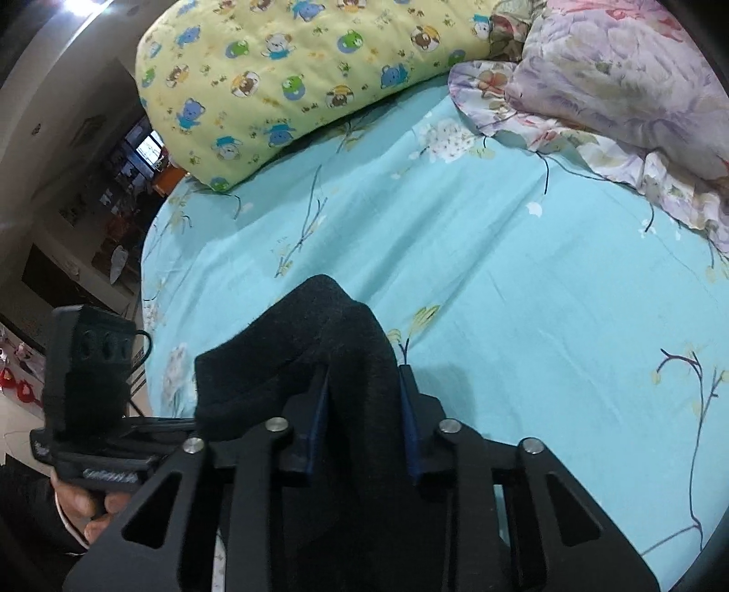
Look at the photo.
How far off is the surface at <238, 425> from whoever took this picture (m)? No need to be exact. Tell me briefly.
From the viewpoint of this photo, the surface at <238, 425> is 0.12 m away.
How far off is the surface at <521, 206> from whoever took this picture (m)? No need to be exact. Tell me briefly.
From the viewpoint of this photo, the surface at <521, 206> is 0.15 m away.
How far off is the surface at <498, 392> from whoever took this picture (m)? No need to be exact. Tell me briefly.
From the viewpoint of this photo, the surface at <498, 392> is 0.11 m away.
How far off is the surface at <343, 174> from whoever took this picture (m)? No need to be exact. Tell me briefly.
From the viewpoint of this photo, the surface at <343, 174> is 0.24 m away.
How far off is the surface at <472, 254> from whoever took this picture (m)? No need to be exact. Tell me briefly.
From the viewpoint of this photo, the surface at <472, 254> is 0.15 m away.
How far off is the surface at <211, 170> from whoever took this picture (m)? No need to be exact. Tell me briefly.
From the viewpoint of this photo, the surface at <211, 170> is 0.25 m away.
